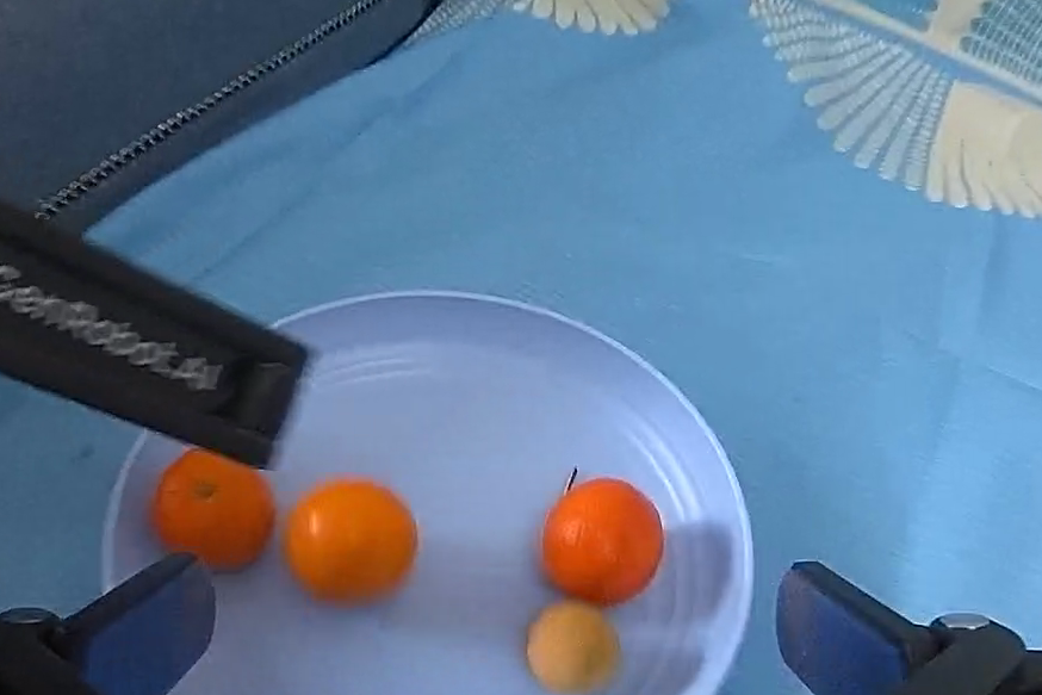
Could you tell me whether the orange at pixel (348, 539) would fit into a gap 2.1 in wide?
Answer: yep
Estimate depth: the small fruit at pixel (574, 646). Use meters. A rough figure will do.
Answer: 0.23 m
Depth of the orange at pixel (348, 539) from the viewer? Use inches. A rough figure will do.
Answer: 10 in
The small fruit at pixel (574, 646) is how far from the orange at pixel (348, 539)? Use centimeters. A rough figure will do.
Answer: 7 cm
